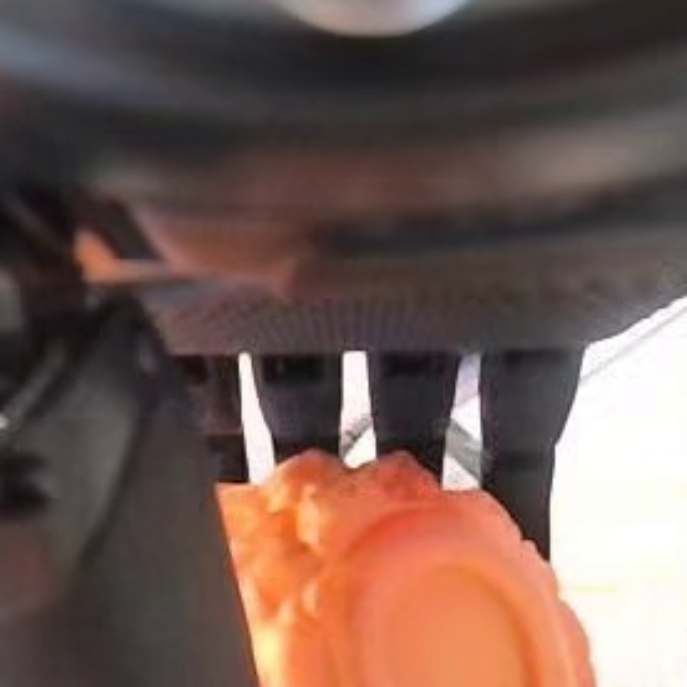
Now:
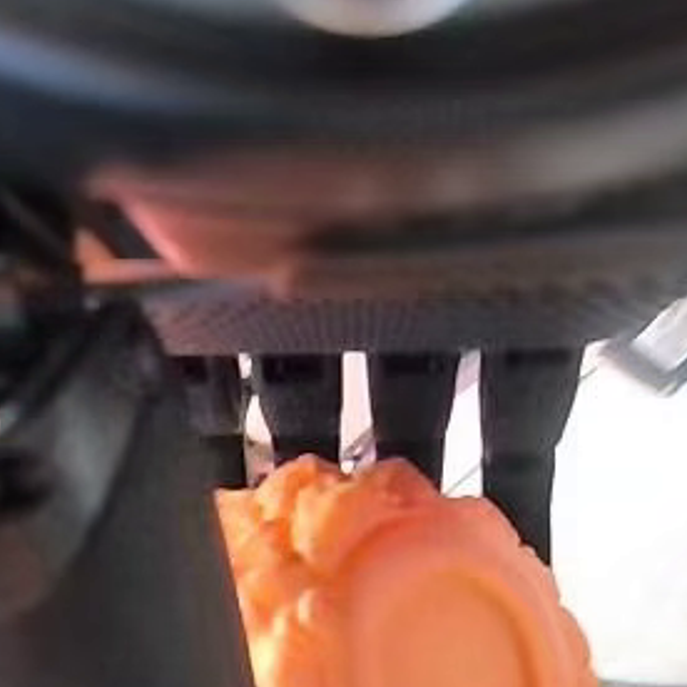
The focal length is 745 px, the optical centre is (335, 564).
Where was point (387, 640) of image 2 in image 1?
moved
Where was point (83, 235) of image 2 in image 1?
on the gripper
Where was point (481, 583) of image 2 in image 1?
moved
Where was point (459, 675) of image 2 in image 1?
moved
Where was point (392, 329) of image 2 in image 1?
on the gripper
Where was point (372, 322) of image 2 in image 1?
on the gripper
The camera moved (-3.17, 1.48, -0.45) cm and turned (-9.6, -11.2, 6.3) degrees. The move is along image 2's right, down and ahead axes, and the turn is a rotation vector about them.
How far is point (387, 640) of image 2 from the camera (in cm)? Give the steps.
Match in image 1: it moved, so can't triangulate
Depth by eye ≈ 10.6 cm
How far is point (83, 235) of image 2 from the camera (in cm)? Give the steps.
Match in image 1: it moves with the camera, so can't triangulate
Depth by eye ≈ 5.2 cm
